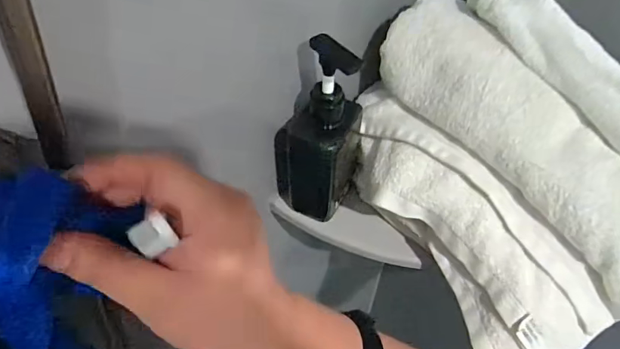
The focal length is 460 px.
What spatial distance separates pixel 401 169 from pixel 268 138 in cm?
12.3

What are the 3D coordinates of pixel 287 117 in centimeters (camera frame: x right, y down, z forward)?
(-1.9, -5.0, 42.0)

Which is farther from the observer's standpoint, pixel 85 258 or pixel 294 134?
pixel 294 134

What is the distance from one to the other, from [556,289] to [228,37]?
1.109 ft

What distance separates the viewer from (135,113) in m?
0.369

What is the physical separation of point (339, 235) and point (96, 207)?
0.895 feet

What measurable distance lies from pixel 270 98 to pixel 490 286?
0.246 metres

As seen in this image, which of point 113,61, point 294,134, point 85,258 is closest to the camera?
point 85,258

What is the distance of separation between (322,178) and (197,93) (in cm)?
13.3

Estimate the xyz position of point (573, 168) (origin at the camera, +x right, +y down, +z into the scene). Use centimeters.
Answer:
(20.5, -0.4, 34.3)

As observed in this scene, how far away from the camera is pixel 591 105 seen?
1.160ft

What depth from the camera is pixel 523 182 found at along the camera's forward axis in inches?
13.93

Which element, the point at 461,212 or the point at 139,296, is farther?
the point at 461,212

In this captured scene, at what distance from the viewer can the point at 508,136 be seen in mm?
358

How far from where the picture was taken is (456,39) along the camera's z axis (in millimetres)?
385

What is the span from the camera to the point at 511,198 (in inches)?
14.42

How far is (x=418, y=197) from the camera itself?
38.0 cm

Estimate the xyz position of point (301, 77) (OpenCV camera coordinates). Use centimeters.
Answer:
(-0.6, -8.3, 40.7)

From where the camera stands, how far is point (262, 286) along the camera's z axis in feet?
0.765

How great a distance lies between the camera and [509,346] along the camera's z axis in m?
0.360

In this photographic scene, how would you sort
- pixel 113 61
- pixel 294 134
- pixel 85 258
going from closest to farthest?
pixel 85 258, pixel 113 61, pixel 294 134

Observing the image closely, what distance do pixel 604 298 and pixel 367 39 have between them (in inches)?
12.17

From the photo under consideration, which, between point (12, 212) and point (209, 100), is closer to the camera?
point (12, 212)
